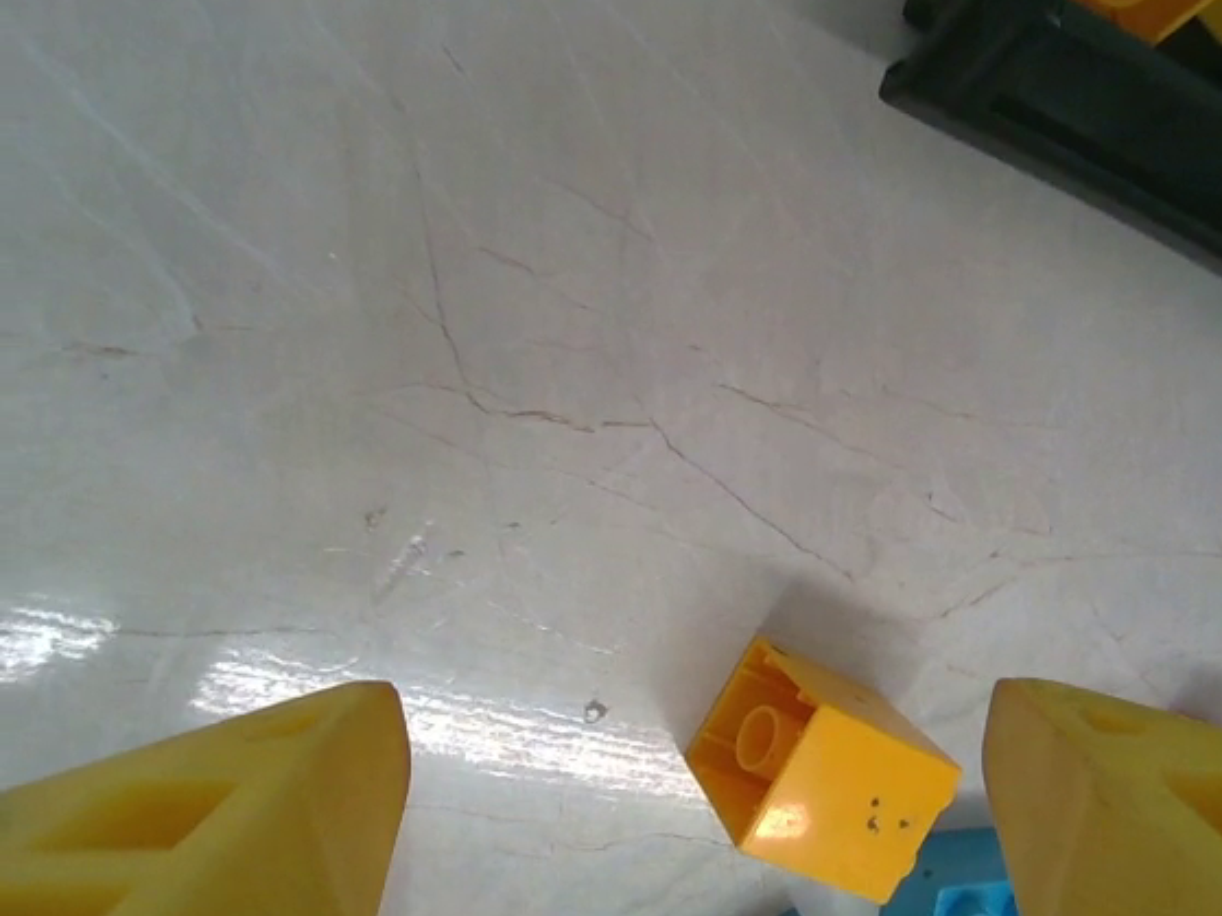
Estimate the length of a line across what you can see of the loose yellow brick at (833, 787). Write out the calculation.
True span ≈ 4.9 cm
Edge pixels: (709, 714), (923, 841)
Span in the image = √((923 - 709)² + (841 - 714)²) = 249 px
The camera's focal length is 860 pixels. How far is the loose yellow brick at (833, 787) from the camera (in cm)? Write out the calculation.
Distance from the camera = focal length · true span / span in the image = 860 · 4.9 / 249 = 16.9 cm
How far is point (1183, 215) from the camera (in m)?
0.163
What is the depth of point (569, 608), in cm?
17.2
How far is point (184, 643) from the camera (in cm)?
15.0
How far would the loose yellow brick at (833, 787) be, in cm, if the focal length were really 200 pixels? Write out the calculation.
Distance from the camera = focal length · true span / span in the image = 200 · 4.9 / 249 = 3.9 cm
